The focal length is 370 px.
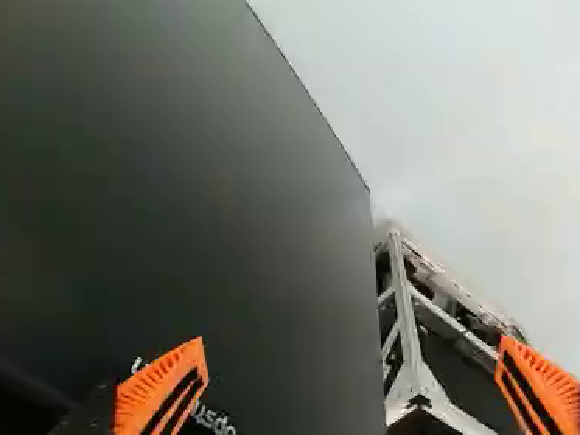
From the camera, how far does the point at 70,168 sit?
0.717 feet

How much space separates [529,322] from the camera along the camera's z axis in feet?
3.100

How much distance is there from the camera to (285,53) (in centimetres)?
81.0

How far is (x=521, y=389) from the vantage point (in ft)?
0.434

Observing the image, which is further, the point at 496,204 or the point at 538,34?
the point at 496,204

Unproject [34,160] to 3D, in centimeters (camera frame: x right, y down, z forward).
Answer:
(-12.2, -2.6, 20.5)

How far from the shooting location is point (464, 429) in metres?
0.448

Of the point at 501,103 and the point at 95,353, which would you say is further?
the point at 501,103

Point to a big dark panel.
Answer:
(145, 157)

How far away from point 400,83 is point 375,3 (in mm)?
149

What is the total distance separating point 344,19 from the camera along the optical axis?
76.4cm

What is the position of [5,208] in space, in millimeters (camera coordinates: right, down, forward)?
(-119, -2, 177)

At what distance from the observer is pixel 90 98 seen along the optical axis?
26.6 centimetres

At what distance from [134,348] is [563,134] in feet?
3.019

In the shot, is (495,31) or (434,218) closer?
(495,31)

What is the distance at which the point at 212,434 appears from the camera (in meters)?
0.181

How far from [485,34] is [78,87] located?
2.438 ft

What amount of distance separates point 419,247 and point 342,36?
48.7 cm
